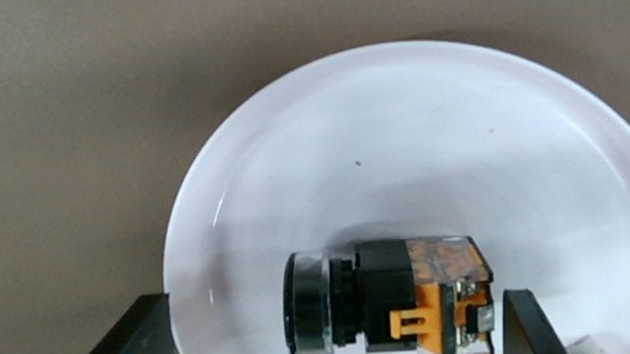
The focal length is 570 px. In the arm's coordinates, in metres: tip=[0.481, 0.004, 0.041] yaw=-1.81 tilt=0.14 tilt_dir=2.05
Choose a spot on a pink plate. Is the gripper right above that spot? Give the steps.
Pink plate: at (429, 124)
Where the gripper would land: (349, 255)
Offset right in the picture: about 0.026 m
Offset up in the picture: about 0.041 m
Picture right, in the arm's axes = (cos(yaw), sin(yaw)) = (cos(-1.81), sin(-1.81)) = (-0.237, -0.972)
Picture up, in the arm's axes = (-sin(yaw), cos(yaw)) = (0.972, -0.237)
Move = offset right * picture right + offset up * picture up = 0.026 * (-0.237, -0.972) + 0.041 * (0.972, -0.237) = (0.034, -0.035) m
Goal = tip + move = (0.481, 0.004) + (0.034, -0.035) = (0.515, -0.031) m
Distance to move = sqrt(0.034^2 + (-0.035)^2) = 0.049 m
Lined up (within 0.02 m)? 0.049 >= 0.02, so no
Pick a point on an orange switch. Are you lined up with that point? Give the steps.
Orange switch: at (385, 302)
Where the gripper would land: (349, 255)
Offset right in the picture: about 0.013 m
Offset up in the picture: about -0.008 m
Picture right, in the arm's axes = (cos(yaw), sin(yaw)) = (cos(-1.81), sin(-1.81)) = (-0.237, -0.972)
Picture up, in the arm's axes = (-sin(yaw), cos(yaw)) = (0.972, -0.237)
Move = offset right * picture right + offset up * picture up = 0.013 * (-0.237, -0.972) + (-0.008) * (0.972, -0.237) = (-0.011, -0.011) m
Goal = tip + move = (0.481, 0.004) + (-0.011, -0.011) = (0.470, -0.007) m
Distance to move = sqrt((-0.011)^2 + (-0.011)^2) = 0.016 m
Lined up (within 0.02 m)? 0.016 < 0.02, so yes
